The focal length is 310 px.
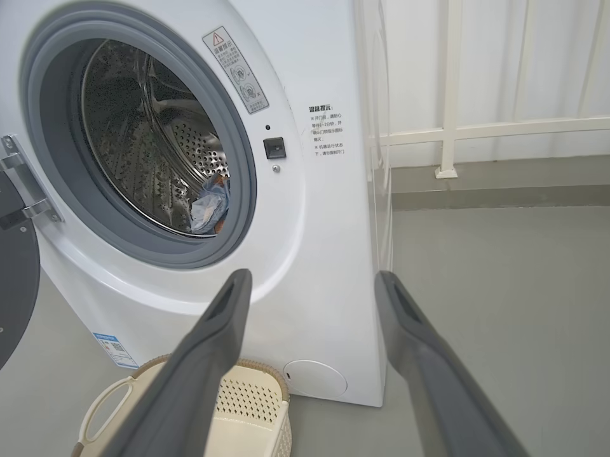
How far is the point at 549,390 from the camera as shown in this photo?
480 mm

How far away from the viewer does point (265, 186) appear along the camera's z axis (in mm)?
355

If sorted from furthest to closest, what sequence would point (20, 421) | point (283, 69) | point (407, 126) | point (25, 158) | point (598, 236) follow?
point (407, 126) > point (598, 236) > point (20, 421) > point (25, 158) > point (283, 69)

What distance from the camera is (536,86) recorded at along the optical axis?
2.933 feet

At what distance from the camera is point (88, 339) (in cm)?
78.9

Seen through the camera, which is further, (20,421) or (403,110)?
(403,110)

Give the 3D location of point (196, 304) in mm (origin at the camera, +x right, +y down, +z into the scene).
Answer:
(-172, 123, 490)

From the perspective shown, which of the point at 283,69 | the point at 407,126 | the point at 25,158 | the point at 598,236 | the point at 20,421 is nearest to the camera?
the point at 283,69

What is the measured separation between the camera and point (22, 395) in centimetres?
66.6

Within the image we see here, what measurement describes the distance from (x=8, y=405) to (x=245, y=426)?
0.569m

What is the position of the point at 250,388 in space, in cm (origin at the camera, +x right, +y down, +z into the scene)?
(-8.6, 25.4, 48.5)

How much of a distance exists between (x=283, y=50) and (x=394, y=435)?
0.535m

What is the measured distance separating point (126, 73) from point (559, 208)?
1.211 m

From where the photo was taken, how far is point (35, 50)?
0.331m

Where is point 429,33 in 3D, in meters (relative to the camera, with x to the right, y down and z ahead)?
(0.350, -0.548, 0.860)

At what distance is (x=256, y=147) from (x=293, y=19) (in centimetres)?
12.6

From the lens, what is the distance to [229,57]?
11.40 inches

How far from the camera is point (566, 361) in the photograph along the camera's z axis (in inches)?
20.29

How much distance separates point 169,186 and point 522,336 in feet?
2.524

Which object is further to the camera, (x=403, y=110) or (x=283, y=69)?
(x=403, y=110)

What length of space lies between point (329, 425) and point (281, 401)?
0.126 metres

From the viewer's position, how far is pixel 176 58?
0.301 meters
